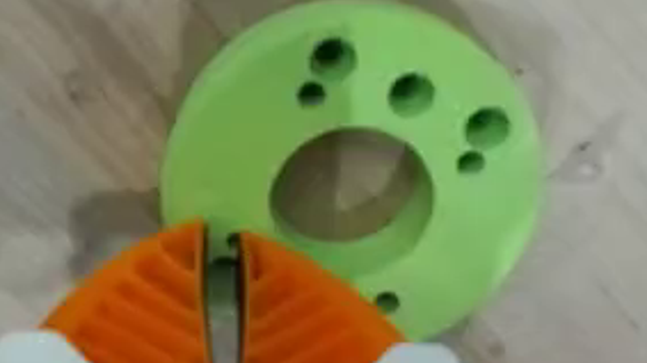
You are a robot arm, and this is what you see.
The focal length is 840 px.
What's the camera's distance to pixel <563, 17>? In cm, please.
About 21 centimeters
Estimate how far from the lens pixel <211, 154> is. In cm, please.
About 19 centimeters
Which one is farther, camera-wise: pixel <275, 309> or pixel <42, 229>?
Pixel <42, 229>
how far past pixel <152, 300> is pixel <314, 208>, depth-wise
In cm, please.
About 5 centimeters
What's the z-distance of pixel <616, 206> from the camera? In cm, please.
About 23 centimeters
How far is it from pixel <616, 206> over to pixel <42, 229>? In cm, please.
About 15 centimeters
